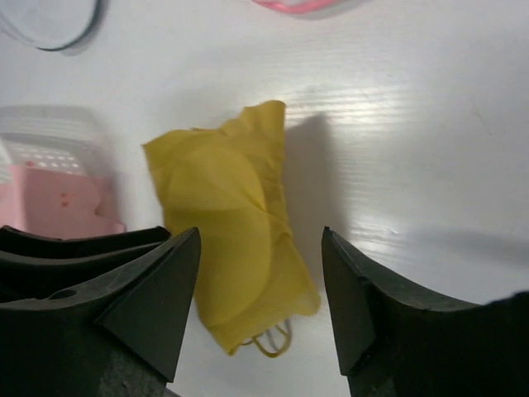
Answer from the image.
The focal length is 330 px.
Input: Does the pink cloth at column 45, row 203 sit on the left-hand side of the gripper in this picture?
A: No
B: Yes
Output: B
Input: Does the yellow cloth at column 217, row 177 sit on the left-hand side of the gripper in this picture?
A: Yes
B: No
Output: A
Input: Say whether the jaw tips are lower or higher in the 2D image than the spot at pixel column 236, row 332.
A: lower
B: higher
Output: B
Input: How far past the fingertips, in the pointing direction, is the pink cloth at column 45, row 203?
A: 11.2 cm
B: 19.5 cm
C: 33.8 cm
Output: A
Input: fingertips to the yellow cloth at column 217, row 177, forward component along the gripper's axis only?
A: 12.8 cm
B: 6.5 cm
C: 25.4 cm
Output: B
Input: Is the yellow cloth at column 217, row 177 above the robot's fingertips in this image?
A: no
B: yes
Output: B
